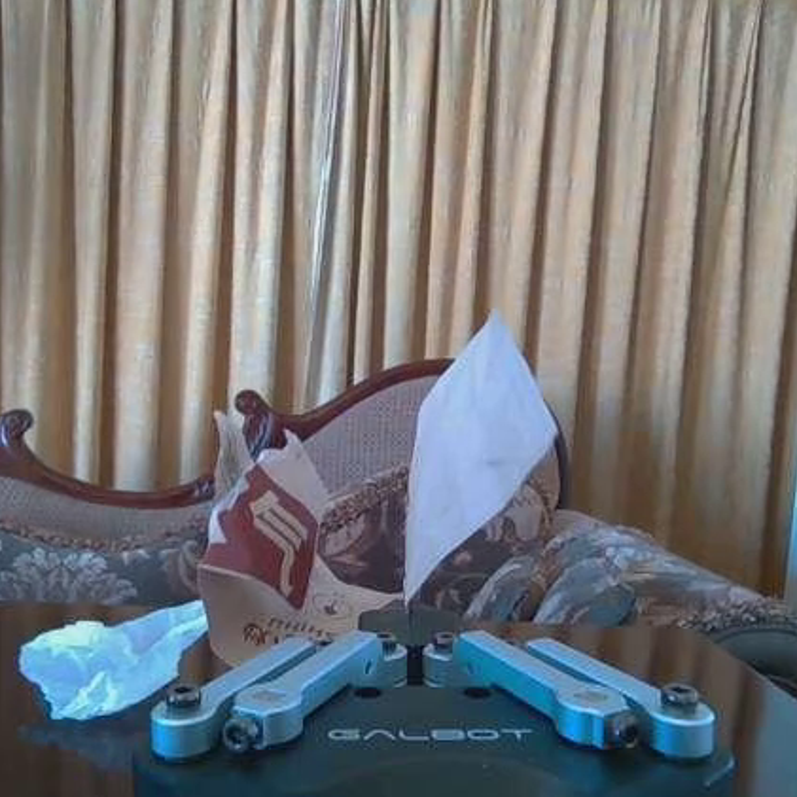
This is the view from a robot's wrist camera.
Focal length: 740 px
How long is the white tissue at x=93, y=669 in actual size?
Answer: 9.2 cm end to end.
